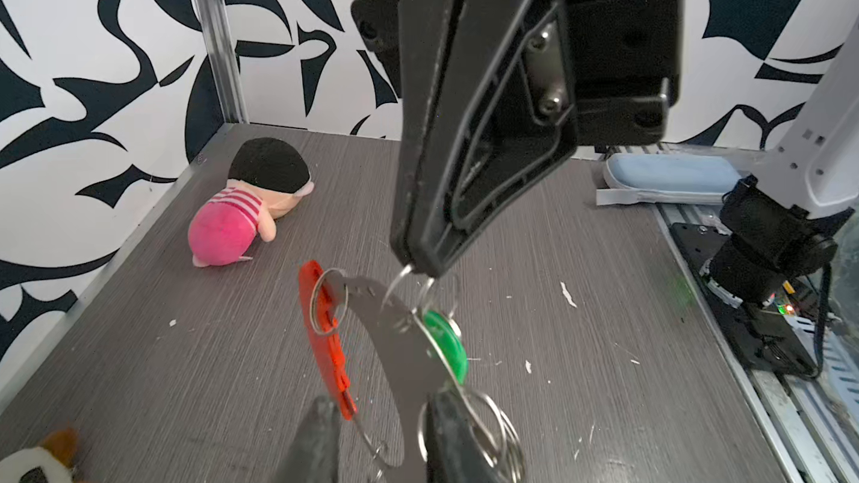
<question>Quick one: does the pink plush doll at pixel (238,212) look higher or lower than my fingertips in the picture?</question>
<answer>Higher.</answer>
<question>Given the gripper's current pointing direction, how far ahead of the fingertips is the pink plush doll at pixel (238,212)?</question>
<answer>14.5 in.</answer>
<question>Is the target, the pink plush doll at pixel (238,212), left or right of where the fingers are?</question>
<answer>Left.</answer>
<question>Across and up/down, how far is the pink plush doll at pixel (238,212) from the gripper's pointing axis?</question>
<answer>Left: 6.6 in / down: 6.2 in.</answer>
